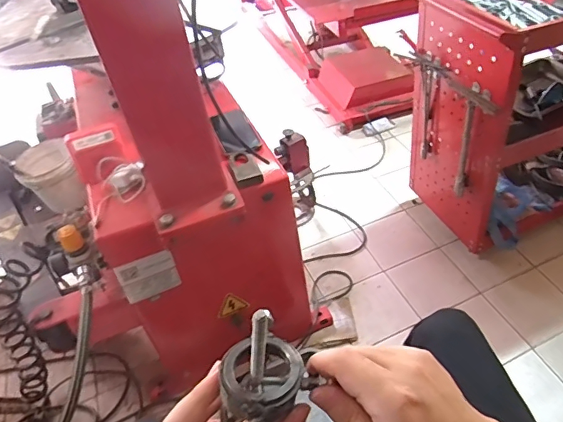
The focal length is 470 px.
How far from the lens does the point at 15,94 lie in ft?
8.305

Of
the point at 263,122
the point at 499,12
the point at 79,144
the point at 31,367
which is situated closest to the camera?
the point at 79,144

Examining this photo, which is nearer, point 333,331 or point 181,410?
point 181,410

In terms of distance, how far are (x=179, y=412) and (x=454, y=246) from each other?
1.300 m

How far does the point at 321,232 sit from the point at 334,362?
50.50 inches

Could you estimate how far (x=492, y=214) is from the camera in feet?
4.053

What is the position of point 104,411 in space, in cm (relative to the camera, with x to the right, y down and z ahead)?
(-41.0, 47.8, 121.2)

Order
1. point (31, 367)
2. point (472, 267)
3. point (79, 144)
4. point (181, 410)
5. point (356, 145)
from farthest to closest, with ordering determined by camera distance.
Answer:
point (356, 145), point (472, 267), point (31, 367), point (79, 144), point (181, 410)

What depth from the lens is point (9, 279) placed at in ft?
3.295

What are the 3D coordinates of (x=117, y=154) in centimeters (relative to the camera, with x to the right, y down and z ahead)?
(-30.6, -10.9, 96.8)

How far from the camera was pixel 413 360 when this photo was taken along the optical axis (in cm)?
29.1

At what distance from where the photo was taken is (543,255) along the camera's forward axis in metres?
1.375

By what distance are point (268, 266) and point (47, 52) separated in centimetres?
68.0

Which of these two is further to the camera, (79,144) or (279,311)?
(279,311)

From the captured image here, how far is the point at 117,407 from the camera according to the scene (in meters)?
1.219

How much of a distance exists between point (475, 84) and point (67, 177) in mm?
932

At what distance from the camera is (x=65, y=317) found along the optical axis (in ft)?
3.139

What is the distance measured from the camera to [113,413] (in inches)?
47.60

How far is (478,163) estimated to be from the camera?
116.1 centimetres

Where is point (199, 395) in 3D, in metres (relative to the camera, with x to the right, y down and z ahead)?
(-0.047, 0.112, 0.298)

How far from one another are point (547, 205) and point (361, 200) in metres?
0.628

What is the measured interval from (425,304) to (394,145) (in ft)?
2.604

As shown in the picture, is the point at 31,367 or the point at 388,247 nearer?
the point at 31,367
